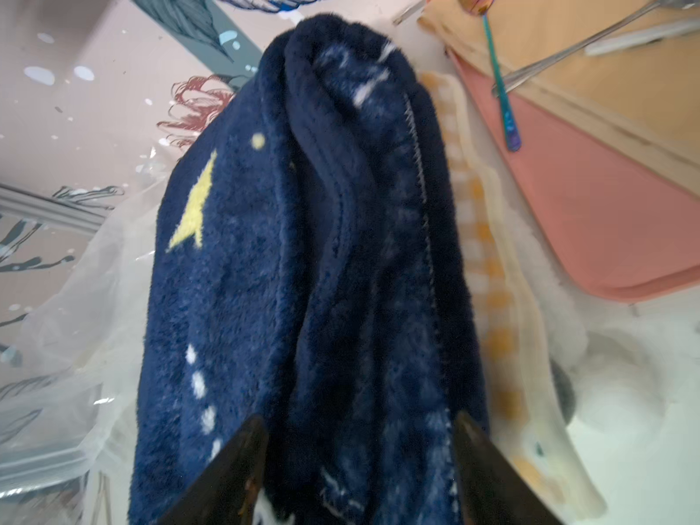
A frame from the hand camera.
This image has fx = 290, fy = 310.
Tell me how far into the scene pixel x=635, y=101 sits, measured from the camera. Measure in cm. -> It's 21.6 cm away.
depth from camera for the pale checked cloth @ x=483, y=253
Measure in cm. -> 17.6 cm from the camera.
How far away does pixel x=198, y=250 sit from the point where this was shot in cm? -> That's 21.0 cm.
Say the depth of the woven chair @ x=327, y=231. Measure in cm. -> This image doesn't seem to have a woven chair in it.
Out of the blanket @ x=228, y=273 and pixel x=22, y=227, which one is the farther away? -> That's pixel x=22, y=227.
